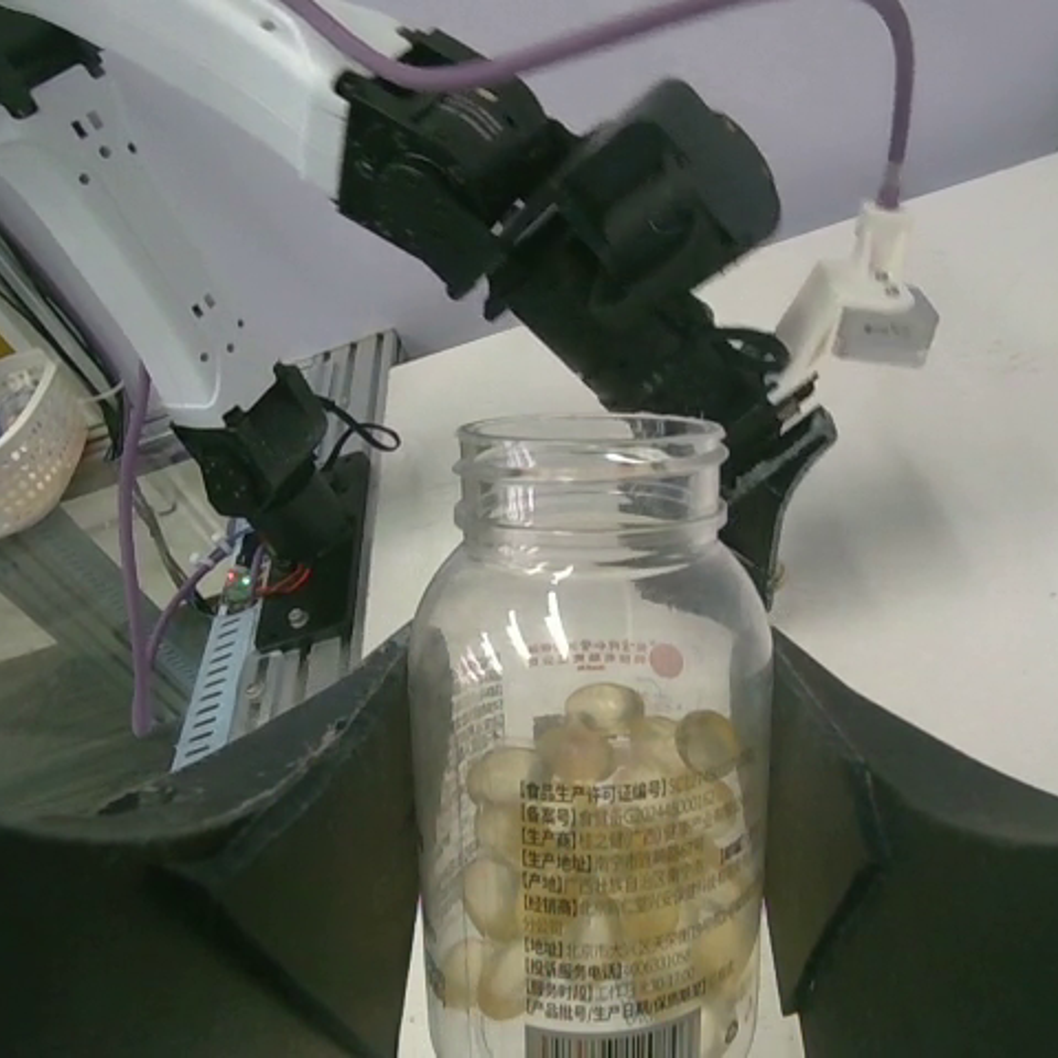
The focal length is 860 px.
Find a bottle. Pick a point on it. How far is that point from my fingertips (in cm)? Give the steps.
Where the fingertips would meet: at (594, 637), depth ≈ 14.9 cm
Bottle: at (591, 649), depth ≈ 10.2 cm
Ahead = object depth - fingertip depth = 10.2 - 14.9 = -4.7 cm
Right of the fingertips ≈ 0.0 cm
Down from the fingertips ≈ -0.4 cm
Straight-line distance = √(ahead² + right² + down²) = √((-4.7)² + 0.0² + (-0.4)²) = 4.7 cm
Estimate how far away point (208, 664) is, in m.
0.594
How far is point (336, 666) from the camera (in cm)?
55.7
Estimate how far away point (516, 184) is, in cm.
33.8
